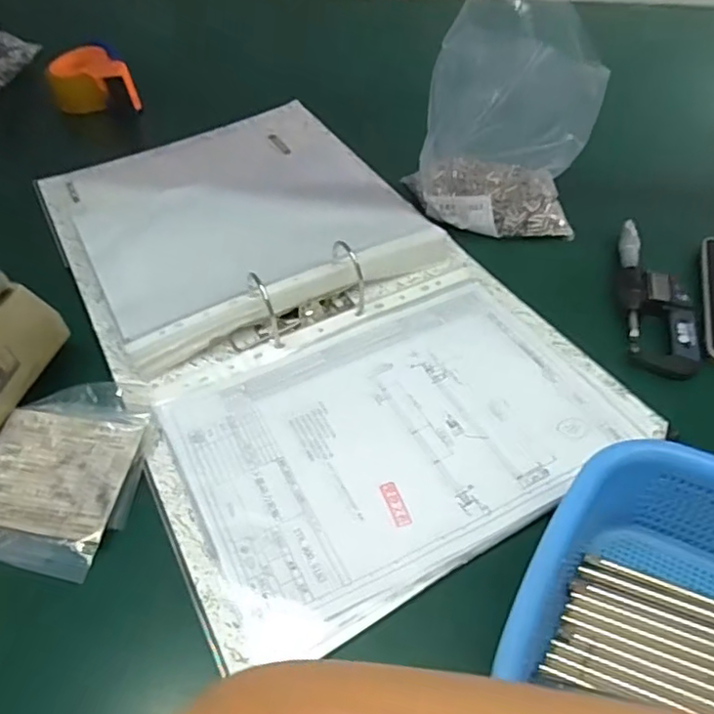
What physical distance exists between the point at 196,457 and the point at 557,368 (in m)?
0.28

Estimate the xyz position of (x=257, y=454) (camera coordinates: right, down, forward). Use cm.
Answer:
(-7.3, 7.1, 44.0)

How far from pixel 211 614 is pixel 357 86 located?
100.7 centimetres

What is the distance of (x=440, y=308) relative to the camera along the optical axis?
20.79 inches

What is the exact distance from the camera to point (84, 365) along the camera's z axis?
631mm

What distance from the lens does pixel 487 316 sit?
519 mm

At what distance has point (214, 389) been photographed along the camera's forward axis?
1.570 ft

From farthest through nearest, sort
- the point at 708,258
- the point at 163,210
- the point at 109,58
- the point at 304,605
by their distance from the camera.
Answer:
1. the point at 109,58
2. the point at 163,210
3. the point at 708,258
4. the point at 304,605

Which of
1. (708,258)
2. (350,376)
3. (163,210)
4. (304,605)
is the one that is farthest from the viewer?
(163,210)

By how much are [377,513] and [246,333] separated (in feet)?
0.68

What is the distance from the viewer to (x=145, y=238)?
1.961 ft

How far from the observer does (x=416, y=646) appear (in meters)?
0.36

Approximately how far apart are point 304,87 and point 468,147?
62.2 centimetres

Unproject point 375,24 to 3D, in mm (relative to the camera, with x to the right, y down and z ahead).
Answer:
(32, -582, 1082)

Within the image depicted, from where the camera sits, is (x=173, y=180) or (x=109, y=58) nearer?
(x=173, y=180)

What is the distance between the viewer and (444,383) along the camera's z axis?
18.78 inches

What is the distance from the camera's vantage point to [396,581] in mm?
372

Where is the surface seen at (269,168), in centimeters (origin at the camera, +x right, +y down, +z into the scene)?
(-9.9, -21.2, 68.8)

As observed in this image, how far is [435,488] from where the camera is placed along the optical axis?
414 millimetres

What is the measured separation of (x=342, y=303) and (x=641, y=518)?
0.30 meters

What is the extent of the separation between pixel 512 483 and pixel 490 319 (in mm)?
157

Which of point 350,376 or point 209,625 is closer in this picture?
point 209,625

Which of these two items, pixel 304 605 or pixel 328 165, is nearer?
pixel 304 605
